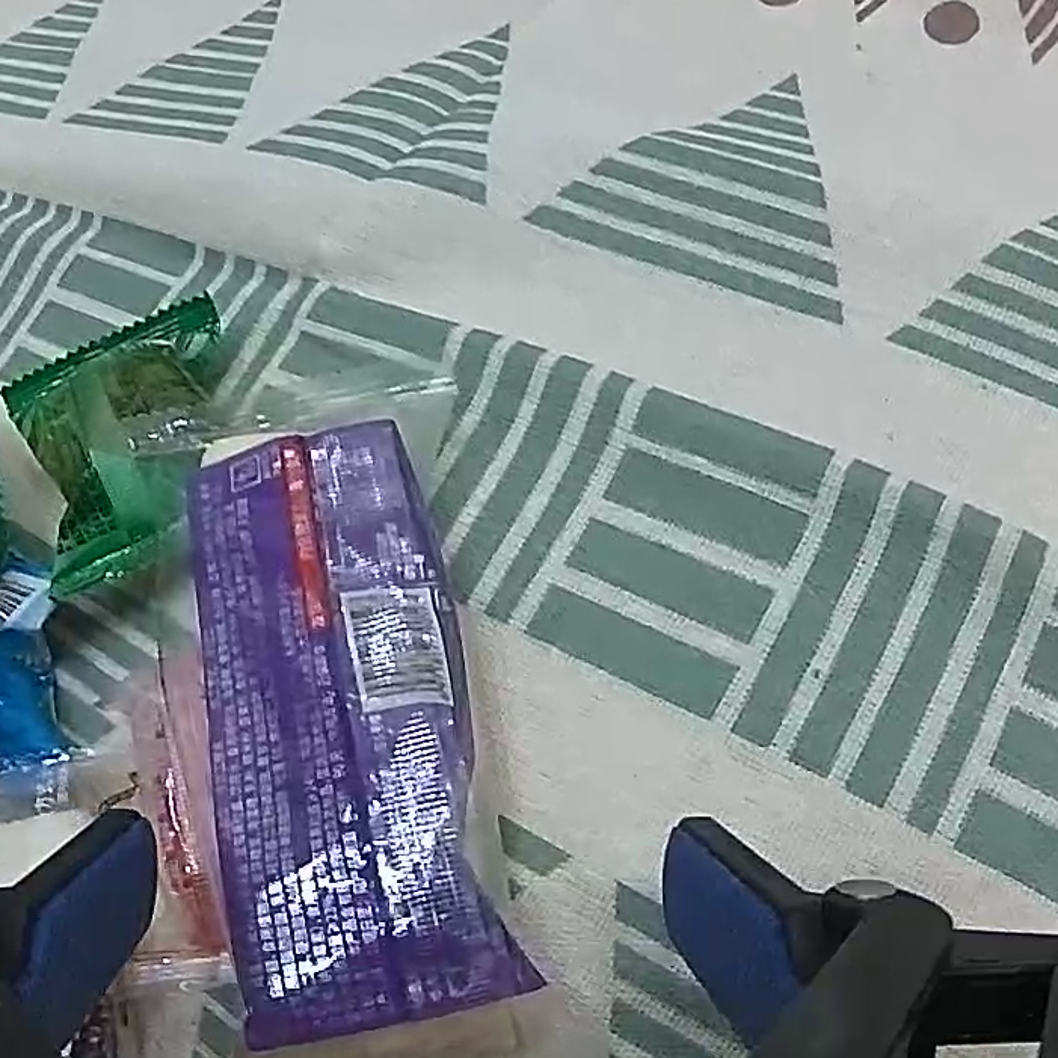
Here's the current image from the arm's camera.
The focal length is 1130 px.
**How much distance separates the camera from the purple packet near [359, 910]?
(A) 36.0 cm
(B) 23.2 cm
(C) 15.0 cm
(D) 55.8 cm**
C

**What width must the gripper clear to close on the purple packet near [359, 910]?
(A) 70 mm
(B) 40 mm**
B

